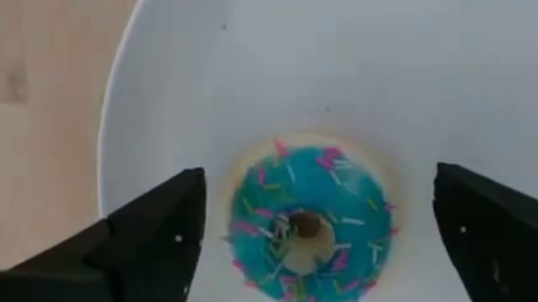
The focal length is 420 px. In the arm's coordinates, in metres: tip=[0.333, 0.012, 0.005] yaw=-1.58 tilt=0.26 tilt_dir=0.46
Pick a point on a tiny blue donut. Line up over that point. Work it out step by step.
Tiny blue donut: at (306, 228)
Spot straight below the gripper: (316, 175)
Error right in the image ≈ -0.002 m
Error up in the image ≈ -0.012 m
Image right, in the arm's axes = (cos(yaw), sin(yaw)) = (cos(-1.58), sin(-1.58)) = (-0.009, -1.000)
Image up, in the arm's axes = (-sin(yaw), cos(yaw)) = (1.000, -0.009)
Move = error right · image right + error up · image up = -0.002 · (-0.009, -1.000) + (-0.012) · (1.000, -0.009) = (-0.012, 0.002) m
Target = tip + move = (0.333, 0.012) + (-0.012, 0.002) = (0.321, 0.014) m
Length of the move = √((-0.012)² + 0.002²) = 0.012 m
Lined up before the move (within 0.02 m)? 0.012 < 0.02, so yes
